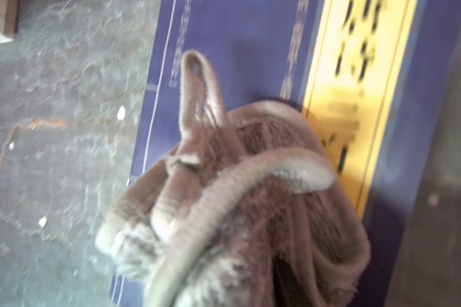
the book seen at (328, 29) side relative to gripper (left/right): Right.
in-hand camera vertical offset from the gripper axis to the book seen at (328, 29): 9 cm up.
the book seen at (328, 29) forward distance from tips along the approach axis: 4 cm.
